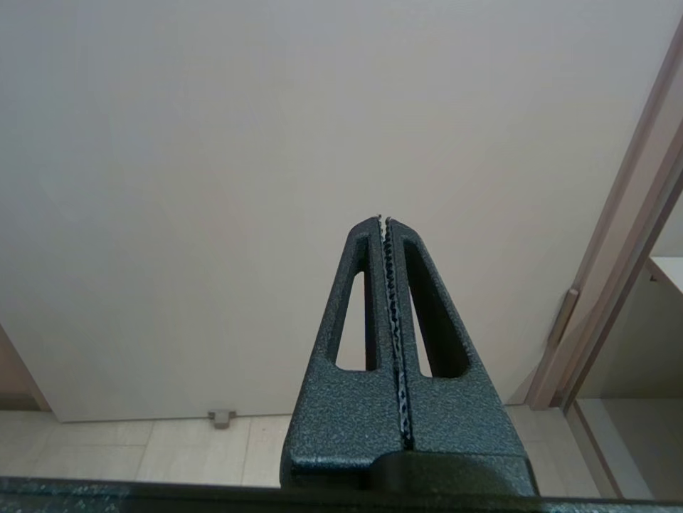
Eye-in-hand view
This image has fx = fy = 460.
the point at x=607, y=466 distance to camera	745 millimetres
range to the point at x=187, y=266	675 millimetres
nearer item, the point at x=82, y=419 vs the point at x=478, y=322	the point at x=478, y=322
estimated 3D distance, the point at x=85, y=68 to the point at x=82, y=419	701 millimetres
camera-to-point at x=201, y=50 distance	499 millimetres
